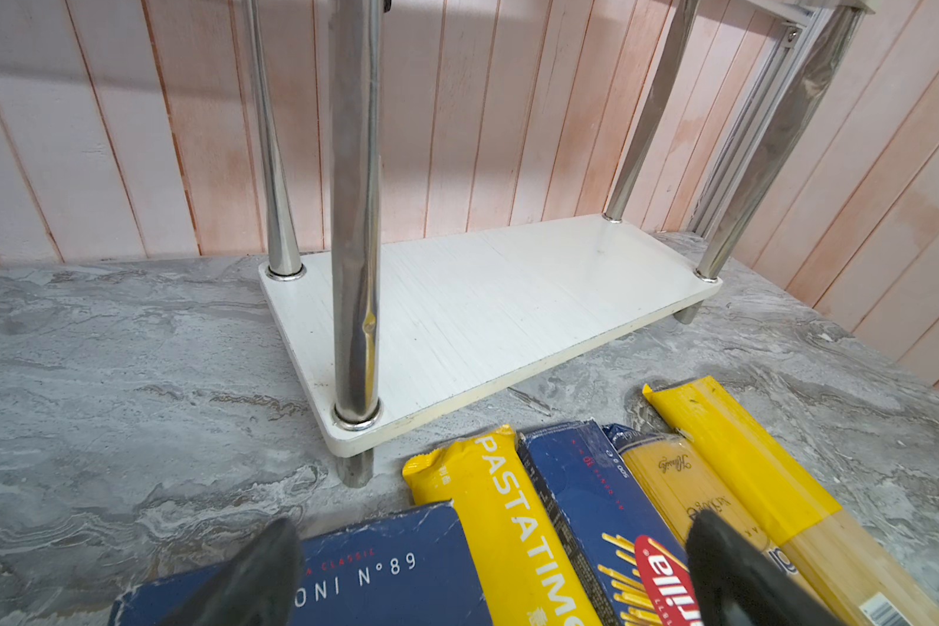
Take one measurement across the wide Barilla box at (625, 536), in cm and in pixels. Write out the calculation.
Real size ≈ 6.7 cm
Edge pixels: (572, 563), (661, 518)
Size in pixels = √((661 - 572)² + (563 - 518)²) = 100 px
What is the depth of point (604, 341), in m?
0.372
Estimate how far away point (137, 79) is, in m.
0.371
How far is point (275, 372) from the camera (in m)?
0.339
